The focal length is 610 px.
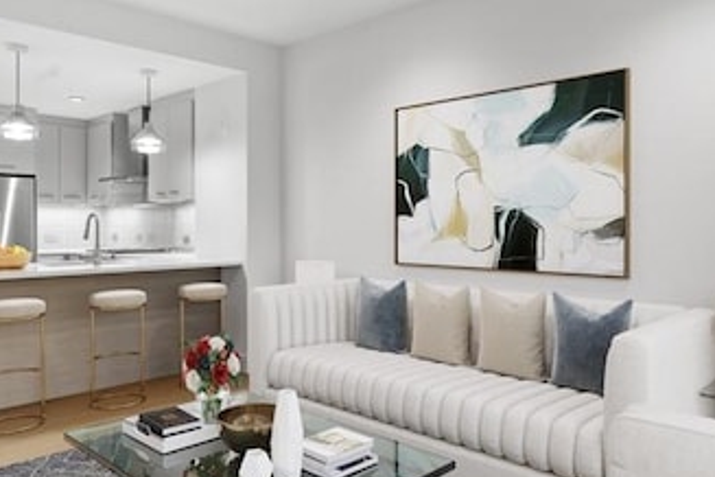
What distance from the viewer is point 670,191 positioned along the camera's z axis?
2938 millimetres

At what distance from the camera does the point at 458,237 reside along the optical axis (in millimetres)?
3900

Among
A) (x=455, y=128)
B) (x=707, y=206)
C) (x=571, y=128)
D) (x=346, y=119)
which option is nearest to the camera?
(x=707, y=206)

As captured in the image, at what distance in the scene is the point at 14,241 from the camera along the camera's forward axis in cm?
694

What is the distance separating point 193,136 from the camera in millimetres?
5802

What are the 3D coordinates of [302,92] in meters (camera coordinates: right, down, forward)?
(-0.43, -1.21, 5.14)

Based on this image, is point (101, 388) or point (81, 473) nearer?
point (81, 473)

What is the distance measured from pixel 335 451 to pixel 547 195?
1964 mm

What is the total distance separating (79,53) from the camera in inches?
183

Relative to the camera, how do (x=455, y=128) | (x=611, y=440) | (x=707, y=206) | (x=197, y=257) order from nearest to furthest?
(x=611, y=440), (x=707, y=206), (x=455, y=128), (x=197, y=257)

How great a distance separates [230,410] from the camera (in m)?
2.50

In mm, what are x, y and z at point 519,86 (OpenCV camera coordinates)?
(980, -911, 3577)

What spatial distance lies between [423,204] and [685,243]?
67.4 inches

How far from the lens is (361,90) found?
4.60 metres

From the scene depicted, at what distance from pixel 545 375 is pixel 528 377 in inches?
3.9

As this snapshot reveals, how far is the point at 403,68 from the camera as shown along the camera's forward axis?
169 inches

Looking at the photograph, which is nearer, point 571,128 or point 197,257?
point 571,128

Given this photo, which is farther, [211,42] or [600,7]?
[211,42]

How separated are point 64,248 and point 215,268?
3.11 meters

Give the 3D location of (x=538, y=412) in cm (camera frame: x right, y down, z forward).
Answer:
(77, 73, 249)

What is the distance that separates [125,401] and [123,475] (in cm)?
248

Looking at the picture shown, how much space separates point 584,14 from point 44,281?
13.3 ft

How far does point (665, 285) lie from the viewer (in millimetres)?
2958
